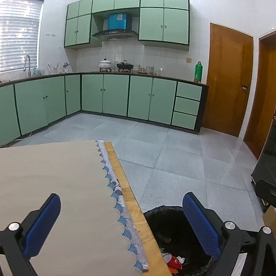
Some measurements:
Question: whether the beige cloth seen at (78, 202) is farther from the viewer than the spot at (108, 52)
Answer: No

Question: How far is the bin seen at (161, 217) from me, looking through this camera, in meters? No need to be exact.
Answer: 0.56 m

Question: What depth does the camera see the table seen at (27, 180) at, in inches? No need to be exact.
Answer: 13 in

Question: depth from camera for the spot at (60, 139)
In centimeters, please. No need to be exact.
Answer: 166 cm

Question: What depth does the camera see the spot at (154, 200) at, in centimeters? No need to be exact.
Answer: 99 cm

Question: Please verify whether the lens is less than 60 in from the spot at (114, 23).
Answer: No

